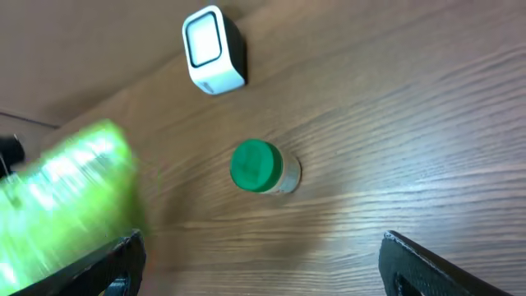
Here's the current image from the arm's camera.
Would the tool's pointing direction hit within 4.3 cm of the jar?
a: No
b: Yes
a
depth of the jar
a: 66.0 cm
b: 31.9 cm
b
